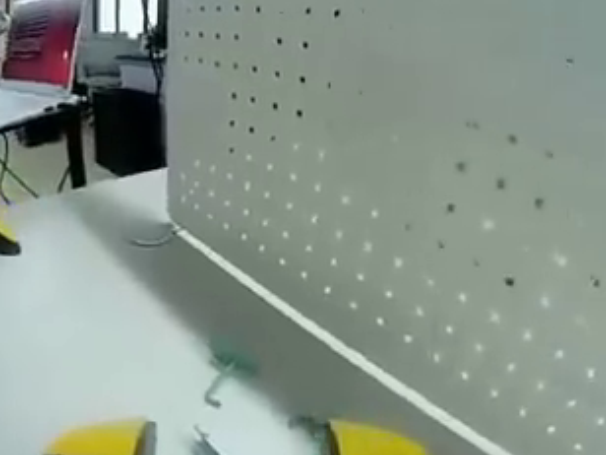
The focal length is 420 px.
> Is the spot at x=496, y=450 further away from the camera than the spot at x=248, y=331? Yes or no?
no
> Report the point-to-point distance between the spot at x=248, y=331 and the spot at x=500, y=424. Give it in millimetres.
220
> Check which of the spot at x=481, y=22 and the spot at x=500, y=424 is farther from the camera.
spot at x=500, y=424
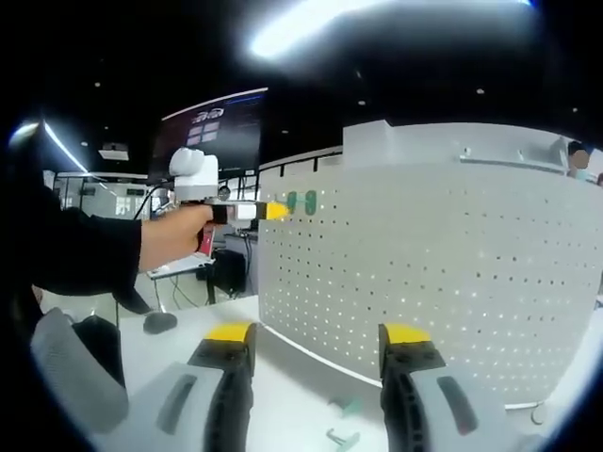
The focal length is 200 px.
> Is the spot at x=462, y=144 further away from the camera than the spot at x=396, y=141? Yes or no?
no
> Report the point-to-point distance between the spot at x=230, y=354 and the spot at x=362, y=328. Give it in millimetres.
266
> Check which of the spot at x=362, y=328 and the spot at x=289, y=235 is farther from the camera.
spot at x=289, y=235
